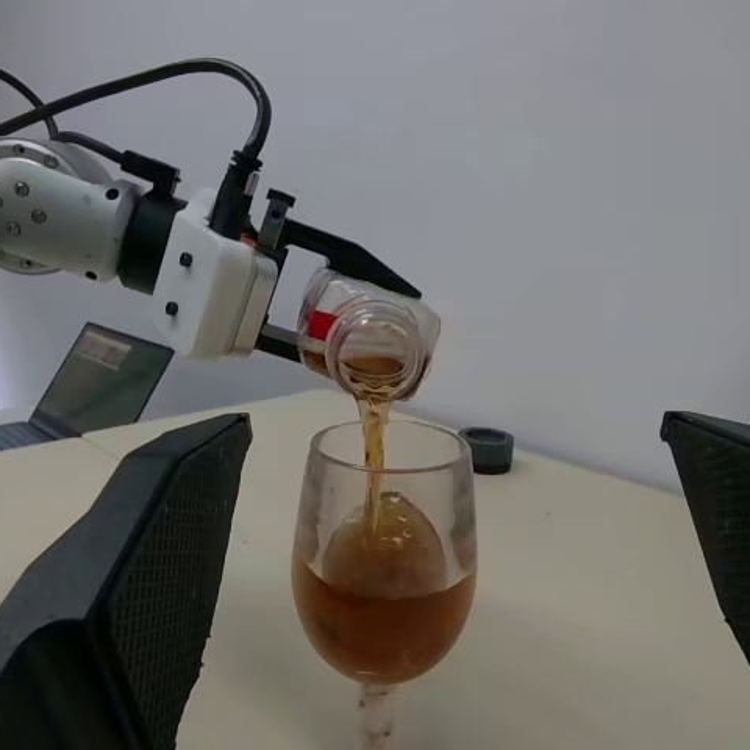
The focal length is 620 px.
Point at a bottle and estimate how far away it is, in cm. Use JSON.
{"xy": [366, 336], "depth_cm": 23.2}
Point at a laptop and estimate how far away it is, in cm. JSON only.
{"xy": [110, 374], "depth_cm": 92.4}
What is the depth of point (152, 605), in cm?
6.6
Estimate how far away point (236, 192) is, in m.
0.224
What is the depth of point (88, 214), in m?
0.249
